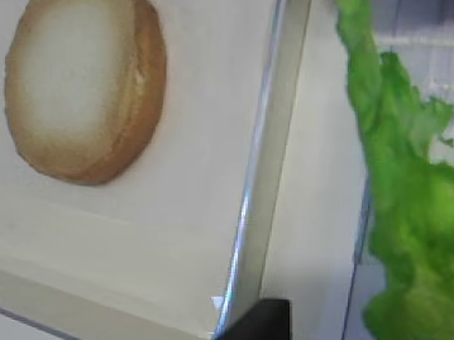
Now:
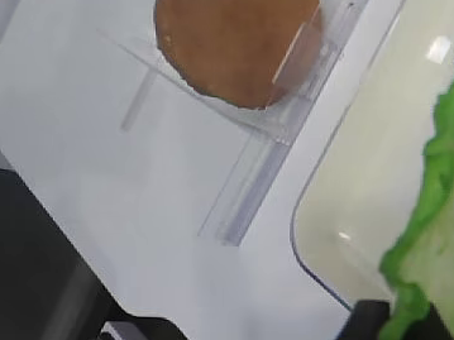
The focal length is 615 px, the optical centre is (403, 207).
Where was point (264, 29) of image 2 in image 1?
out of view
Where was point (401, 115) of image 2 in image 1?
out of view
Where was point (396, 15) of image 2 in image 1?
out of view
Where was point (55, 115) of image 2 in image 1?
out of view
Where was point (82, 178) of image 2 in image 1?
out of view
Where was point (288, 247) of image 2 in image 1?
out of view
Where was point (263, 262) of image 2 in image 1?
out of view
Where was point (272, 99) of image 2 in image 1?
out of view
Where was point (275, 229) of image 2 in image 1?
out of view
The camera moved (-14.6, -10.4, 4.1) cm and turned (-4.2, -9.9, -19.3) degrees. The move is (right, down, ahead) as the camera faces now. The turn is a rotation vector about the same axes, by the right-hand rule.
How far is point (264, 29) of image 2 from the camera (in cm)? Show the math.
Match in image 1: out of view, so can't triangulate
Depth by eye ≈ 34.5 cm
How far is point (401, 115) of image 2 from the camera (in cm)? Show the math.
Match in image 1: out of view, so can't triangulate
Depth by eye ≈ 33.1 cm
